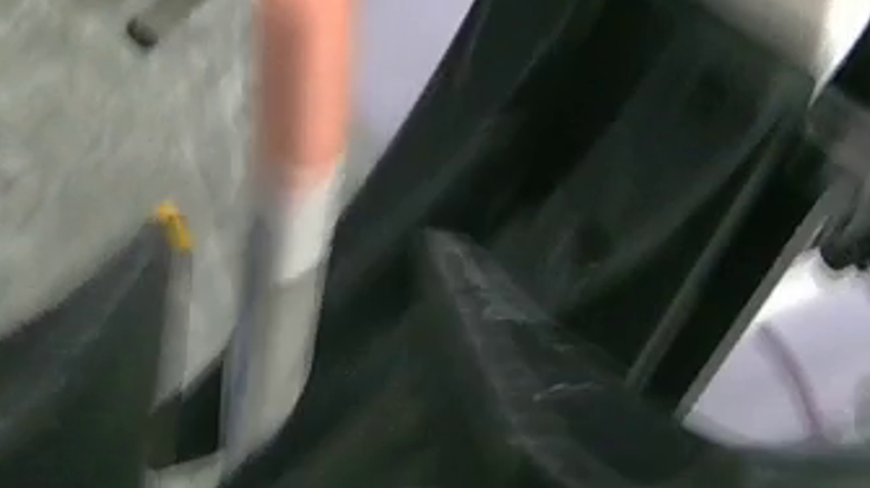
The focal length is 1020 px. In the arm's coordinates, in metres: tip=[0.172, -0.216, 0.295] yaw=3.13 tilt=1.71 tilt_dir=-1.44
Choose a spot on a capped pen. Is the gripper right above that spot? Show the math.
Capped pen: at (271, 305)
Where the gripper would land: (301, 249)
Error right in the image ≈ 0.002 m
Error up in the image ≈ -0.004 m
Image right, in the arm's axes = (cos(yaw), sin(yaw)) = (cos(3.13), sin(3.13)) = (-1.000, 0.012)
Image up, in the arm's axes = (-sin(yaw), cos(yaw)) = (-0.012, -1.000)
Move = error right * image right + error up * image up = 0.002 * (-1.000, 0.012) + (-0.004) * (-0.012, -1.000) = (-0.002, 0.004) m
Target = tip + move = (0.172, -0.216) + (-0.002, 0.004) = (0.170, -0.212) m
Length of the move = sqrt((-0.002)^2 + 0.004^2) = 0.004 m
Lined up (within 0.02 m)? 0.004 < 0.02, so yes
